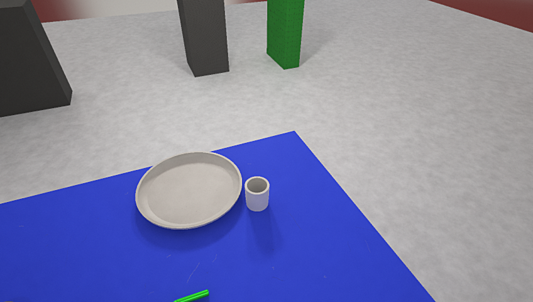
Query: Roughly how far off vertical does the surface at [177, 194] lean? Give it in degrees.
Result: 90
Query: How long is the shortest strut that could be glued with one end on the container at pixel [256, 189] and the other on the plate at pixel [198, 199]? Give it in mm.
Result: 9
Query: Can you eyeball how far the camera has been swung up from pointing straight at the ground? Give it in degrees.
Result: 50
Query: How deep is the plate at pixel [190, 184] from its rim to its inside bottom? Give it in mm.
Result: 10
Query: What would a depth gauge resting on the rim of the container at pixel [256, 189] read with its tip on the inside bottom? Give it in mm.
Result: 29
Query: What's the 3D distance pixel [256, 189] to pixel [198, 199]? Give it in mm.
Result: 85
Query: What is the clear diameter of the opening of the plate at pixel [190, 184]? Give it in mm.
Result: 146
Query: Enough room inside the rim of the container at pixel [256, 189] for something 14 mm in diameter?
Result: yes
